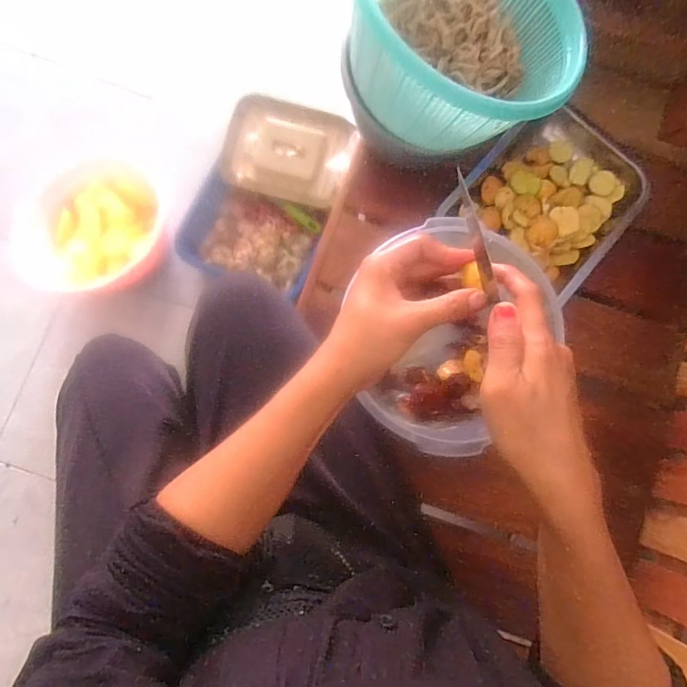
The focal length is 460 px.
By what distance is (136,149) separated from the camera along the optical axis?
3.385 ft

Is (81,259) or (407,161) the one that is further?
(81,259)

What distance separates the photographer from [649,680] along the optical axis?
0.287 meters

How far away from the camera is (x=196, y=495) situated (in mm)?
299

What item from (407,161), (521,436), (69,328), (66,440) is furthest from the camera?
(69,328)

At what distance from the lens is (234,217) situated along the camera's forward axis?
35.77 inches

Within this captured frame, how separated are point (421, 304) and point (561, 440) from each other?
0.124 meters

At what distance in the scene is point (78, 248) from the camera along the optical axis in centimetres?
80.8

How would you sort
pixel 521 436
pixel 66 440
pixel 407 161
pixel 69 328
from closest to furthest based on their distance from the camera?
pixel 521 436, pixel 66 440, pixel 407 161, pixel 69 328

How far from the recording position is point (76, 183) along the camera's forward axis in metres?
0.813

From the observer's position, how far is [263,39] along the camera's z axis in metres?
1.073

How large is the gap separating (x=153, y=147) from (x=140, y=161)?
0.042 metres

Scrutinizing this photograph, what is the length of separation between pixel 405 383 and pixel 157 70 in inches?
37.99

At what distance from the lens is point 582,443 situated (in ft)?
0.963

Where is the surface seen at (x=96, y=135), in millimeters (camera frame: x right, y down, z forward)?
(-532, -447, 999)

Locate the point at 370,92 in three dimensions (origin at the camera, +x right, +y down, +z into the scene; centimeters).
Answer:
(2.5, -23.4, 43.4)

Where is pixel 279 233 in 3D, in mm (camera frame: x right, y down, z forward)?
(-129, -219, 929)

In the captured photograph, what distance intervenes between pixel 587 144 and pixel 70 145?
98.6 cm

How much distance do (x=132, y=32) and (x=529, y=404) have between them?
1153mm

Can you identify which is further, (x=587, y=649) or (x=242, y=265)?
(x=242, y=265)

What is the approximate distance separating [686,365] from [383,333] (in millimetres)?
357

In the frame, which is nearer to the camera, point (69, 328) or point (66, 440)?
point (66, 440)

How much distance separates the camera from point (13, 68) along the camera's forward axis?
3.134 ft
